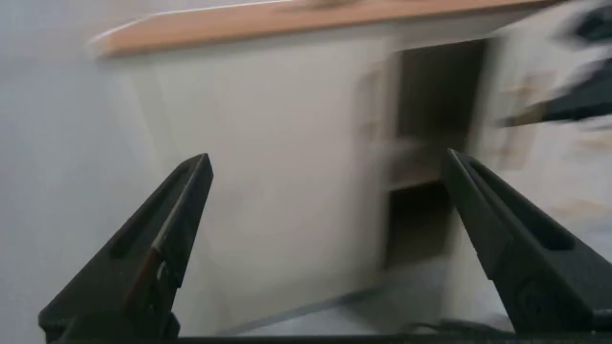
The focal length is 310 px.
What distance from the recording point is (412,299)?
93.8cm

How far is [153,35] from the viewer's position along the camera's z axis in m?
0.363

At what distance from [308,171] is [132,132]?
0.288 metres

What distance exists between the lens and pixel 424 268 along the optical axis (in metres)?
0.944

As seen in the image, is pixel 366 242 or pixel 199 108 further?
pixel 366 242

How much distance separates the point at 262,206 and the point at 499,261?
515 mm

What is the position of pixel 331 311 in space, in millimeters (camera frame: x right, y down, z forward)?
(71, 394, 906)

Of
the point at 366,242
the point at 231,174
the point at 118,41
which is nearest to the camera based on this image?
the point at 118,41

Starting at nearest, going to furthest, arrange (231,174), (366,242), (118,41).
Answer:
(118,41) < (231,174) < (366,242)

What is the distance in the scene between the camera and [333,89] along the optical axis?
49.7 centimetres

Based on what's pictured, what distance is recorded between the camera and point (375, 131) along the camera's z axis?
0.561 meters

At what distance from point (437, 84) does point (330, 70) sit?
20.1 cm

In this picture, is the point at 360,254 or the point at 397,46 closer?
the point at 397,46

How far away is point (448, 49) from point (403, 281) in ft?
2.263

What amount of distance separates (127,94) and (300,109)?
0.801ft

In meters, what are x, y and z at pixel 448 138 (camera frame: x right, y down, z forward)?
(0.280, -0.075, 0.615)

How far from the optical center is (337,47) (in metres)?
0.463

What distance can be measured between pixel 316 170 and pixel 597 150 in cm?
74.3

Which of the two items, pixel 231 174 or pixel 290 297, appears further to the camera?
pixel 290 297

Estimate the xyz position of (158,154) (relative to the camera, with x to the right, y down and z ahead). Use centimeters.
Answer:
(-22.5, -3.2, 46.9)

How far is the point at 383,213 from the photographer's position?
68.3cm

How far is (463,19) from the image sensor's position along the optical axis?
49.0 centimetres

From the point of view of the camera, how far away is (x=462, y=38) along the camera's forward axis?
510mm
